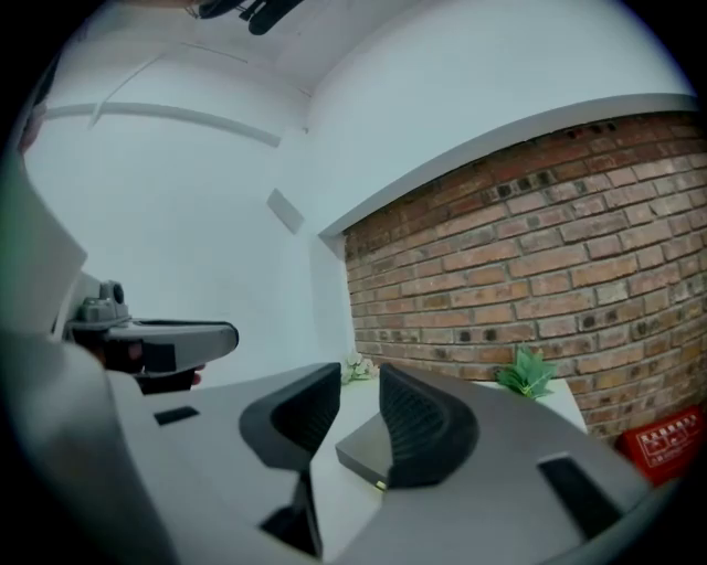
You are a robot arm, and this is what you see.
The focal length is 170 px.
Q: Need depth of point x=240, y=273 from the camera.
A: 0.646 meters
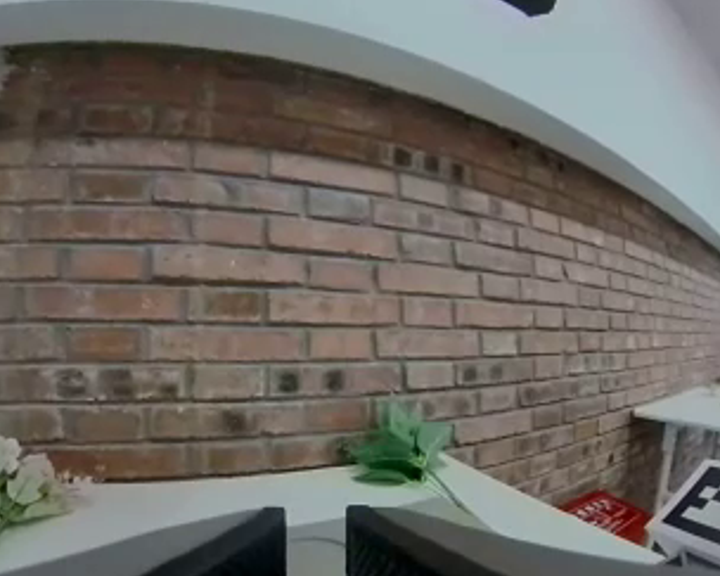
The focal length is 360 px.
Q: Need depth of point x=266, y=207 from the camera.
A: 0.553 meters
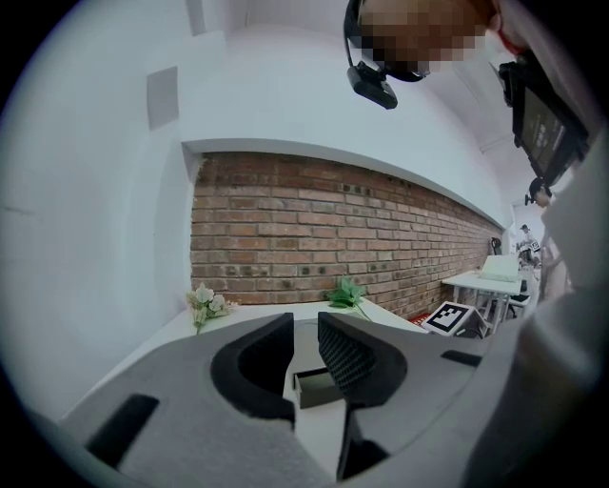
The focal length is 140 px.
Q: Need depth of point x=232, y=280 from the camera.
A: 0.557 meters
